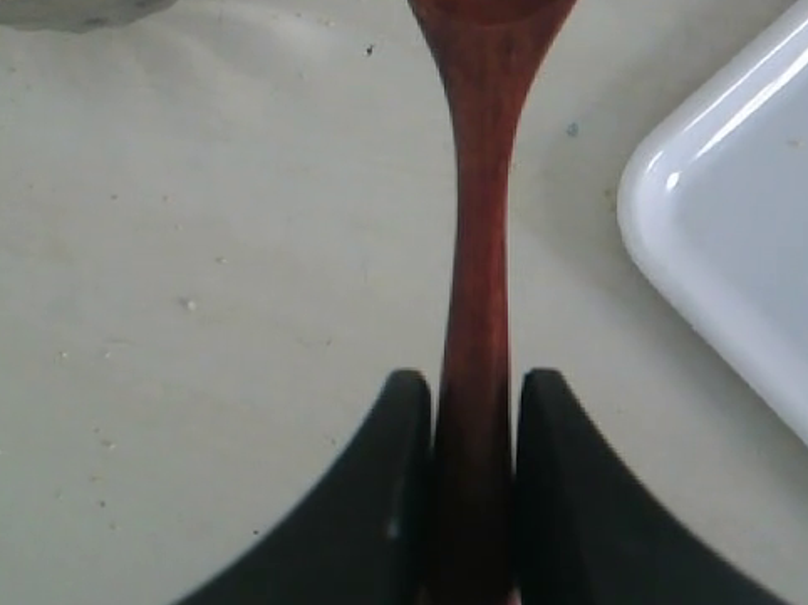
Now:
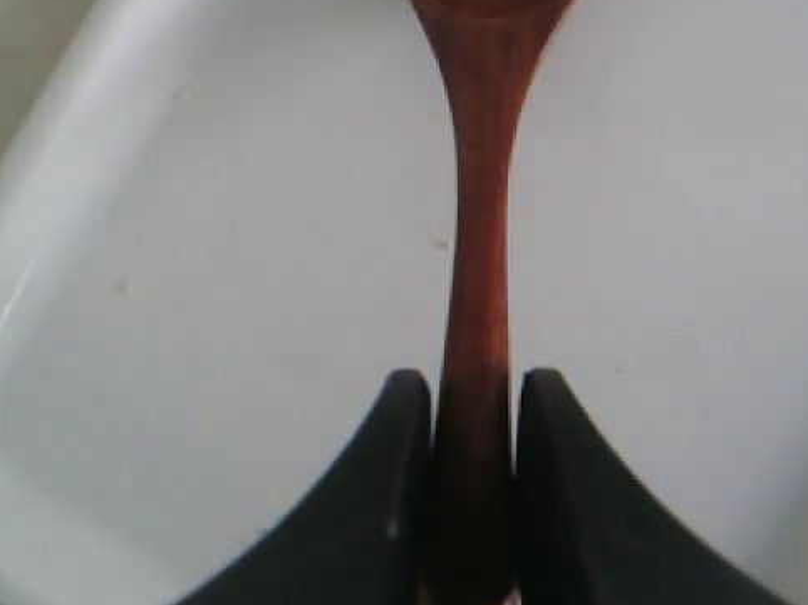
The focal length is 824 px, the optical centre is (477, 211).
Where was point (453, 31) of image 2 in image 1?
moved
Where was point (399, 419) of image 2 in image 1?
on the gripper
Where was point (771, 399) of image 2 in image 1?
out of view
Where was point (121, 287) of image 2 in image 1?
[797, 155]
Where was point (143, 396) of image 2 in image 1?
[795, 225]
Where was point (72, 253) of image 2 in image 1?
[770, 127]
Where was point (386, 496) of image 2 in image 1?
on the gripper
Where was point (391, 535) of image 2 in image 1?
on the gripper
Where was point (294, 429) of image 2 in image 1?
out of view
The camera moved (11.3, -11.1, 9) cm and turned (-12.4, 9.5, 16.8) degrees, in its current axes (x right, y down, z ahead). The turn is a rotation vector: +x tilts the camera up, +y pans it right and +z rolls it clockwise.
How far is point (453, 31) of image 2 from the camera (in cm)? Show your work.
In image 1: it moved, so can't triangulate
Estimated depth ≈ 11.6 cm
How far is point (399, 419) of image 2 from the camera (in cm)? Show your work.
In image 1: it moves with the camera, so can't triangulate
Estimated depth ≈ 9.9 cm
